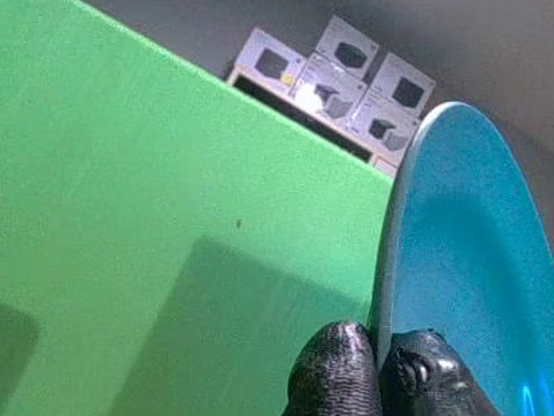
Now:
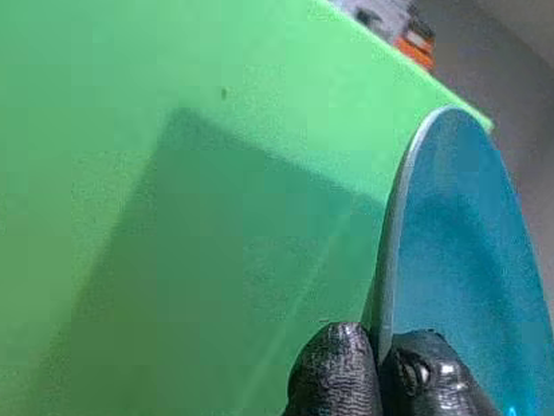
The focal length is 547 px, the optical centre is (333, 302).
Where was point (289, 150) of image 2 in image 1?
[298, 268]
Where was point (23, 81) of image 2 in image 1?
[71, 224]
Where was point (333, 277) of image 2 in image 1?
hidden
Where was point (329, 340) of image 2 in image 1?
on the gripper
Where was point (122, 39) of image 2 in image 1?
[153, 185]
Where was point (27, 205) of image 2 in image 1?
[70, 328]
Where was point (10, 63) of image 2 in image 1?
[61, 211]
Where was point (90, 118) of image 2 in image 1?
[125, 251]
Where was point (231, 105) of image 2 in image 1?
[246, 232]
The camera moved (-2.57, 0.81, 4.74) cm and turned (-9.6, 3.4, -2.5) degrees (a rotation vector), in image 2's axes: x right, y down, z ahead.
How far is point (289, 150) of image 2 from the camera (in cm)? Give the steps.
Same point in image 1: (298, 268)
Lens distortion: small
Corrected for the turn = (298, 268) rotated by (9.6, -3.4, 2.5) degrees = (267, 171)
Disparity in x = 267 - 289 = -22 px
Pixels from centre = 267 - 333 = -66 px
Depth = (focal length · move right - pixels from centre · move ahead) / disparity = (547 · (-2.57) - (-66) · 4.74) / (-22) = (-1405.79 - (-312.84)) / (-22) = -1092.95 / (-22) = 49.7 cm
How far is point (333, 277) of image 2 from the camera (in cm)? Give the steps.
Same point in image 1: hidden, so can't triangulate
Depth ≈ 53.7 cm
